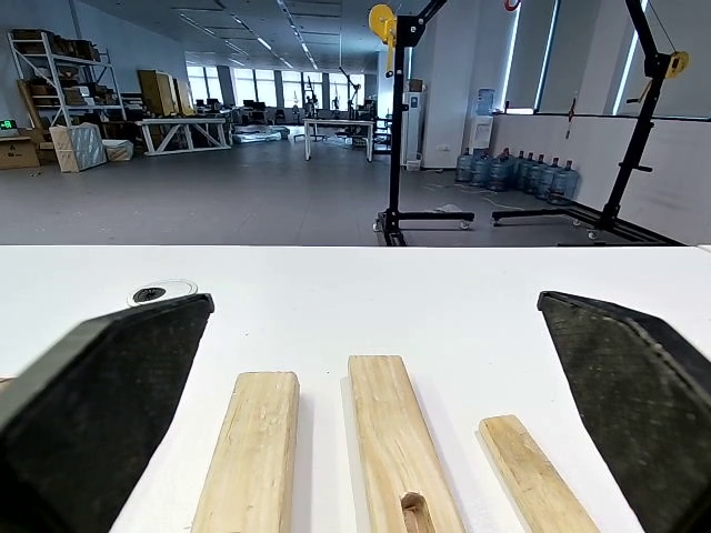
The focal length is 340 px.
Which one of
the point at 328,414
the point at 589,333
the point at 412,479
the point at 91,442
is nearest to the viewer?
the point at 91,442

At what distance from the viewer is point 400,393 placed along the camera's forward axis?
0.676 ft

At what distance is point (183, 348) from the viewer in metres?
0.083

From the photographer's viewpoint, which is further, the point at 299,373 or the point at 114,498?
the point at 299,373

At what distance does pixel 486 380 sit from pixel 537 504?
3.70 inches

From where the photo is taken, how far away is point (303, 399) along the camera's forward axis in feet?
0.732

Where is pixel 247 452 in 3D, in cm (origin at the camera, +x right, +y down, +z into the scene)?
(-5.9, 8.5, 17.0)

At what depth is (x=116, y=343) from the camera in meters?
0.062

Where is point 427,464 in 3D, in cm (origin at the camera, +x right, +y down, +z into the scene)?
(3.1, 8.8, 16.3)

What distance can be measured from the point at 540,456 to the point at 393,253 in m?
0.301

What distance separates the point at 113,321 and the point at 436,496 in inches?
5.69

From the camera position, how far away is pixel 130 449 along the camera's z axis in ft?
0.209

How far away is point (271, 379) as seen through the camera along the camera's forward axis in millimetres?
215

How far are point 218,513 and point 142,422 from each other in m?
0.105

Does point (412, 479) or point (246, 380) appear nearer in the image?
point (412, 479)

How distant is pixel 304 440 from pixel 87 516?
15.4 cm

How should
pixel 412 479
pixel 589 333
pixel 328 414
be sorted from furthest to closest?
pixel 328 414 > pixel 412 479 > pixel 589 333

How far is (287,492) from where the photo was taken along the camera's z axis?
159 mm

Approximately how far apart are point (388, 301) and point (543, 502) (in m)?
0.209

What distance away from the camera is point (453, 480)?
0.178 metres

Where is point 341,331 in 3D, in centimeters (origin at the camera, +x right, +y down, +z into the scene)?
(-1.9, 4.2, 29.1)

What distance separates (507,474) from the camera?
0.172 meters

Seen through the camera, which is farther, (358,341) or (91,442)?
(358,341)
